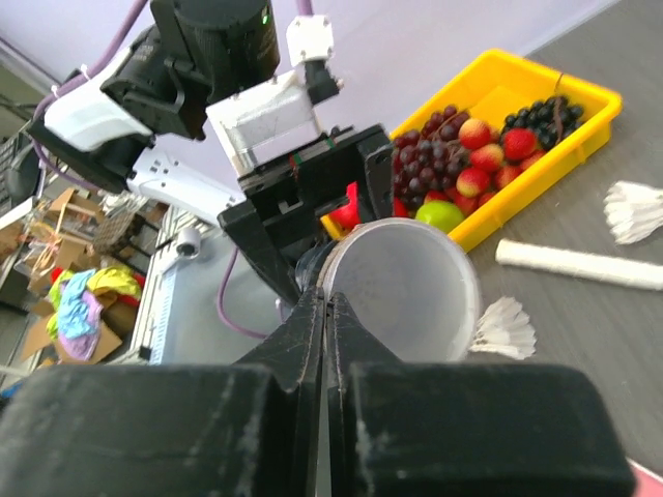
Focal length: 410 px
<question>Estimate how far the racket handle at pixel (580, 264) lies from point (217, 341) in the physical scene. No need to be exact. Tell me briefly.</question>
<answer>About 59 cm.</answer>
<question>How far does the racket handle at pixel (580, 264) lie from the point of view of this shot? No need to be exact. Tell me briefly.</question>
<answer>Looks like 43 cm.</answer>
<question>Of point (382, 250) and point (573, 307), which lies nearer to the camera? Answer in a sentence.</question>
<answer>Pretty sure it's point (382, 250).</answer>
